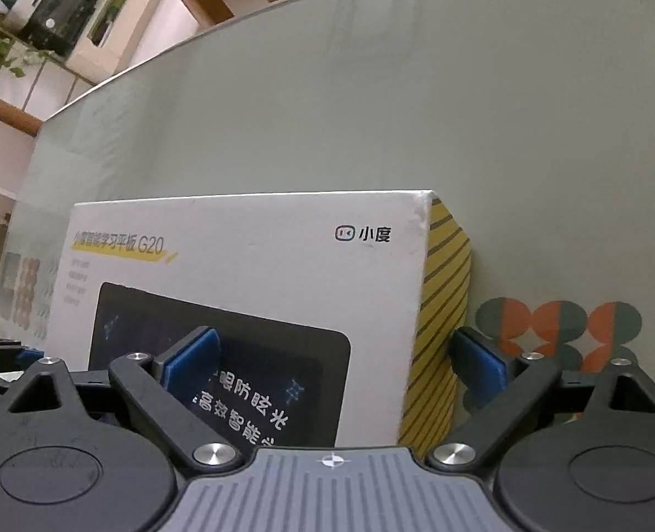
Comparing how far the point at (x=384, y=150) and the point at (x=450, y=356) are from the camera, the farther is the point at (x=384, y=150).
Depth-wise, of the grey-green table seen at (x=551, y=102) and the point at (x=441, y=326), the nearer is the point at (x=441, y=326).
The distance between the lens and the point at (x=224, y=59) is thirty-two centimetres.
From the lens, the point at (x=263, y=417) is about fourteen centimetres away.
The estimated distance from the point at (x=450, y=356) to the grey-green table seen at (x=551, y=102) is fourteen centimetres.
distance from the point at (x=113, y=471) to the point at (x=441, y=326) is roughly eleven centimetres
